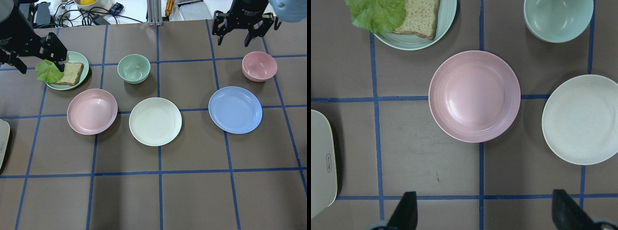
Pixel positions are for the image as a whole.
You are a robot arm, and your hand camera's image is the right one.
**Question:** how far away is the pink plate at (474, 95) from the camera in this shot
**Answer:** 50.9 centimetres

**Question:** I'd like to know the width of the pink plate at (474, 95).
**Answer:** 20.5 centimetres

